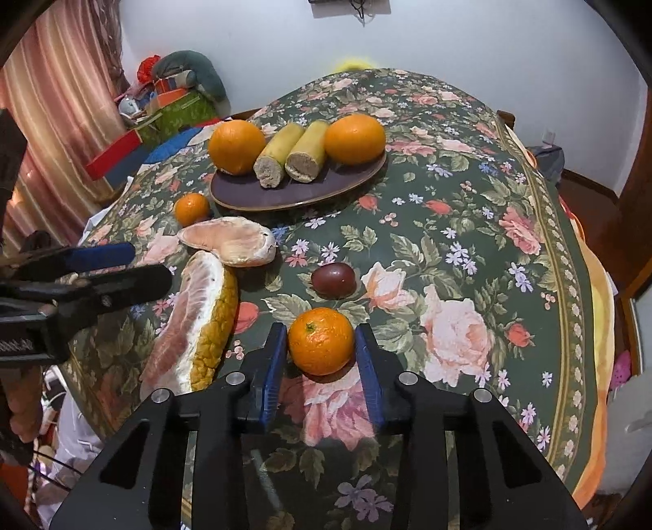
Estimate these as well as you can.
Camera-to-surface at (x=203, y=173) range? Tell me briefly.
Answer: Estimated at 28.8 centimetres.
Camera-to-surface at (x=472, y=253) range? Tell me briefly.
Answer: Estimated at 15.9 centimetres.
Camera-to-surface at (x=406, y=291) range? Tell me briefly.
Answer: Estimated at 14.6 centimetres.
Camera-to-surface at (x=176, y=244) range? Tell me briefly.
Answer: Estimated at 21.3 centimetres.
Camera-to-surface at (x=268, y=300) range? Tell me briefly.
Answer: Estimated at 15.7 centimetres.
Camera-to-surface at (x=276, y=154) range? Tell me briefly.
Answer: Estimated at 22.9 centimetres.
Estimate depth: the surface at (x=127, y=381). Tell me briefly.
Answer: Roughly 12.1 centimetres from the viewpoint.
Taking depth into account, what's the distance between the surface at (x=203, y=173) and the surface at (x=127, y=381)? Tell me briefly.
Answer: Around 26.2 centimetres, point to point.
